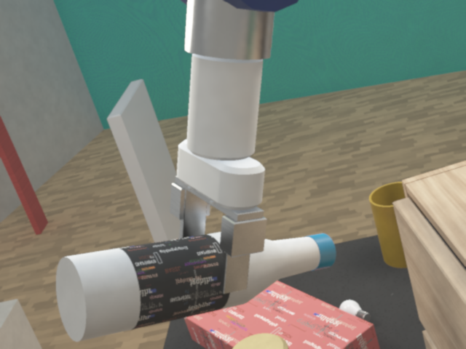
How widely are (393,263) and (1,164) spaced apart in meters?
3.39

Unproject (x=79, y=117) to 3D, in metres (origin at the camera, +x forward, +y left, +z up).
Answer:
(4.783, 1.003, 0.374)

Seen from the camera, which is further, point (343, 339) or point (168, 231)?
point (168, 231)

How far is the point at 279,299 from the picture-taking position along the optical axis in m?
0.97

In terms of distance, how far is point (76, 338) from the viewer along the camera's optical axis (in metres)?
0.51

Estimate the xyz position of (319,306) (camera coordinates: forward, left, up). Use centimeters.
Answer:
(92.8, -11.0, -16.8)

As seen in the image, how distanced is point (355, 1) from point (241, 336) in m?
3.41

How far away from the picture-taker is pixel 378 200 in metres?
1.04

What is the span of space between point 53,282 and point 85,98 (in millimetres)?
1960

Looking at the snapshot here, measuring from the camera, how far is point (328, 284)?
104.1 cm

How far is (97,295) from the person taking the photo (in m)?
0.49

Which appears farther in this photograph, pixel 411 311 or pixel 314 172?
pixel 314 172

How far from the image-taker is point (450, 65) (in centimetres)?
405.3

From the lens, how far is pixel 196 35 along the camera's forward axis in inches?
19.75

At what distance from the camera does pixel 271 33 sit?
51.0cm

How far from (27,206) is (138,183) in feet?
4.97

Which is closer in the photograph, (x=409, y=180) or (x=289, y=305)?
(x=409, y=180)
